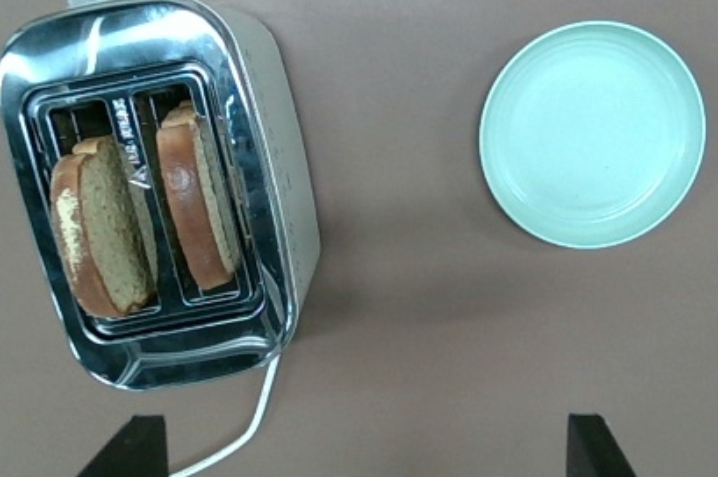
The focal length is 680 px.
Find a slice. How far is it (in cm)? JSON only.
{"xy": [97, 230], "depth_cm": 38.8}
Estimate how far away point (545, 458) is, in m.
0.67
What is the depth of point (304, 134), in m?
0.60
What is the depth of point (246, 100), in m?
0.42
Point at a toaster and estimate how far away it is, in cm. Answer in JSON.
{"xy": [104, 67], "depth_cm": 40.3}
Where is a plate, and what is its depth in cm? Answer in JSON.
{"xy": [592, 116], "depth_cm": 60.2}
